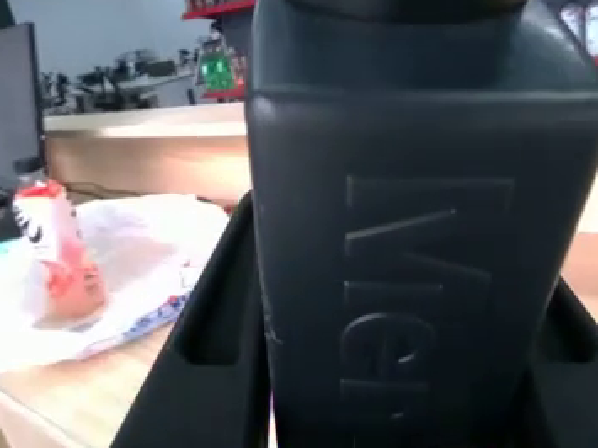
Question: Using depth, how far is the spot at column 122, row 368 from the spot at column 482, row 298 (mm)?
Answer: About 599 mm

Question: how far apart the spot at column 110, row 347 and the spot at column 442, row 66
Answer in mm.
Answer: About 647 mm

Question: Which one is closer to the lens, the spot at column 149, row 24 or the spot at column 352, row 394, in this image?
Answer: The spot at column 352, row 394

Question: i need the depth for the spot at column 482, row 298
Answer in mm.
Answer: About 64 mm

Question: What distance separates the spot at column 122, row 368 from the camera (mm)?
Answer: About 605 mm

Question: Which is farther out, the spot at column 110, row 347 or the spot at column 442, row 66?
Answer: The spot at column 110, row 347

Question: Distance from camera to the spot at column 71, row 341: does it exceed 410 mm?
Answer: Yes

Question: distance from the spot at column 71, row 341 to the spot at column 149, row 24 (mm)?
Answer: About 5385 mm

